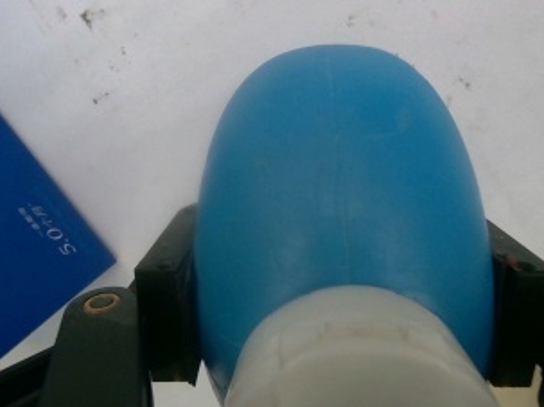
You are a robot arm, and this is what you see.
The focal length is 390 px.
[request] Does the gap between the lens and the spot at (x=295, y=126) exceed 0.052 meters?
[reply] Yes
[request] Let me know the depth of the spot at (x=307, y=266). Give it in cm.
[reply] Approximately 7.6 centimeters.
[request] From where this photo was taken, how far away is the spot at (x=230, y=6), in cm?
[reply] The depth is 20.7 centimeters.
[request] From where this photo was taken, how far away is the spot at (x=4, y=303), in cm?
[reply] Depth: 17.7 centimeters.
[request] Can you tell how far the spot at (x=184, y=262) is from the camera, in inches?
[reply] 3.3 inches from the camera.
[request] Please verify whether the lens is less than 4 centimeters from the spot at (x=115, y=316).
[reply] No
